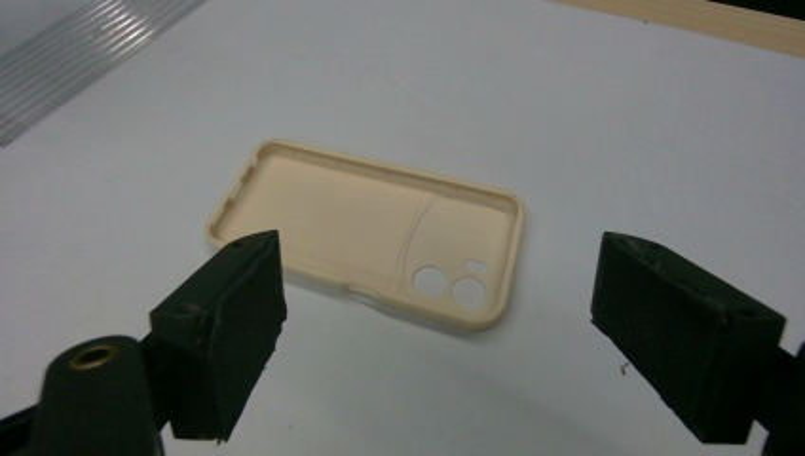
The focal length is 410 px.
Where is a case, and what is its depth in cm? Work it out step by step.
Position in the image: (401, 234)
Opposite edges: (225, 199), (514, 266)
Span in pixels = √((514 - 225)² + (266 - 199)²) = 297 px
Physical span ≈ 17.0 cm
Depth = focal length · physical span / span in pixels = 410 · 17.0 / 297 = 23.5 cm
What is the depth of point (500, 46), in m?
0.311
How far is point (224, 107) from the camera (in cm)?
29.3
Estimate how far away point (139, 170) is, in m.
0.266
